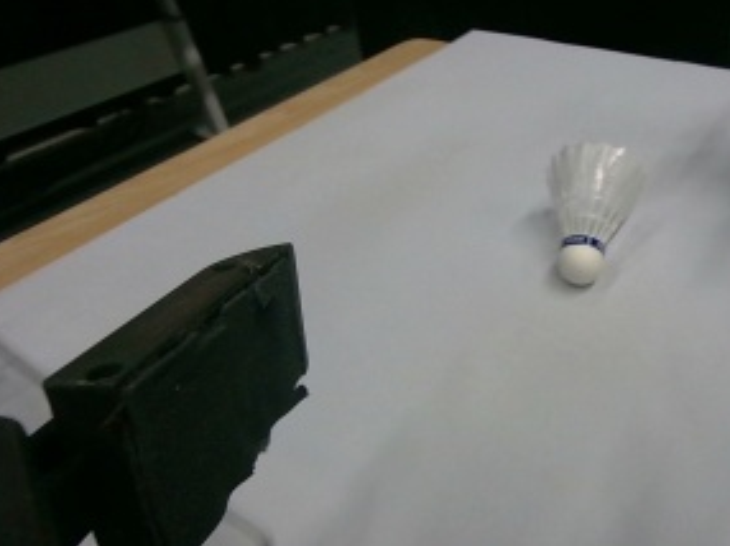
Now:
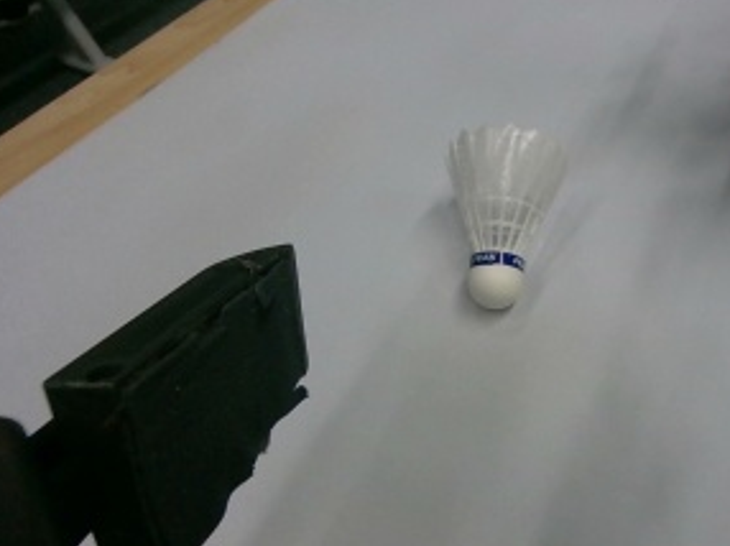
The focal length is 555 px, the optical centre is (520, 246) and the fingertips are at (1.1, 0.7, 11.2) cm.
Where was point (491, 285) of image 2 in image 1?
[578, 262]
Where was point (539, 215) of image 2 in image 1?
[620, 218]
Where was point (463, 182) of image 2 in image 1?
[560, 185]
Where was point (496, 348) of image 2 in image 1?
[577, 315]
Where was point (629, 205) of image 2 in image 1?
[693, 225]
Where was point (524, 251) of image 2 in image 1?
[606, 241]
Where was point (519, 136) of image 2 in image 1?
[610, 151]
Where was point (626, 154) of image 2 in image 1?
[693, 189]
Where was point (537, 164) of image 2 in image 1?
[622, 174]
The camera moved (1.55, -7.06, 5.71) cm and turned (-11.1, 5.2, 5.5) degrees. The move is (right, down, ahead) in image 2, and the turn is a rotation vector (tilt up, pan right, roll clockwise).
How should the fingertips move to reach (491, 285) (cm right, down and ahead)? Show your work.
In image 1: (578, 262)
Lens distortion: small
Corrected for the turn = (578, 262) rotated by (11.1, -5.2, -5.5) degrees = (524, 151)
Shift in y = 151 - 285 = -134 px
Pixels from centre = 151 - 246 = -95 px
Depth = (focal length * move down - pixels from centre * move ahead) / shift = (555 * (-7.06) - (-95) * 5.71) / (-134) = (-3918.3 - (-542.45)) / (-134) = -3375.85 / (-134) = 25.2 cm
Right of the camera = (x - centre x) * depth / focal length = (491 - 520) * 25.2 / 555 = -1.3 cm
Down from the camera = (y - centre y) * depth / focal length = (285 - 246) * 25.2 / 555 = 1.8 cm
From the fingertips = (right, down, depth) - fingertips = (-1.3, 1.8, 25.2) - (1.1, 0.7, 11.2) = (-2.4, 1.1, 14.0) cm
Between the fingers? no
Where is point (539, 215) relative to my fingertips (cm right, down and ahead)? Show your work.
In image 1: (620, 218)
Lens distortion: small
Corrected for the turn = (620, 218) rotated by (11.1, -5.2, -5.5) degrees = (562, 102)
Shift in y = 102 - 215 = -113 px
Pixels from centre = 102 - 246 = -144 px
Depth = (focal length * move down - pixels from centre * move ahead) / shift = (555 * (-7.06) - (-144) * 5.71) / (-113) = (-3918.3 - (-822.24)) / (-113) = -3096.06 / (-113) = 27.4 cm
Right of the camera = (x - centre x) * depth / focal length = (539 - 520) * 27.4 / 555 = 0.9 cm
Down from the camera = (y - centre y) * depth / focal length = (215 - 246) * 27.4 / 555 = -1.5 cm
From the fingertips = (right, down, depth) - fingertips = (0.9, -1.5, 27.4) - (1.1, 0.7, 11.2) = (-0.2, -2.2, 16.2) cm
Between the fingers? no
